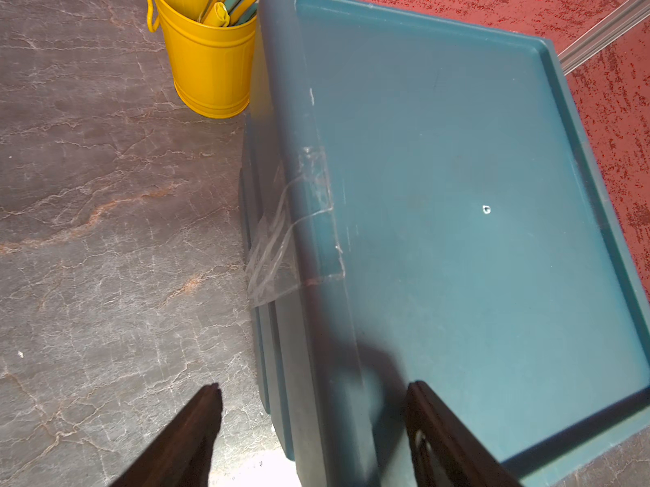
Q: From where the camera is, is point (122,218) the more distant one compared to point (308,266)?
A: Yes.
Q: How far is it from point (551,415) over to point (487,52)?
A: That's roughly 17.4 cm.
Q: does point (440,20) sit closer to the lens than point (320,17) does
A: No.
Q: Depth estimate for point (534,182), please.
A: Roughly 15.0 cm from the viewpoint.
Q: Judging by depth only, is point (487,52) nearer to the viewer than point (551,415)?
A: No.
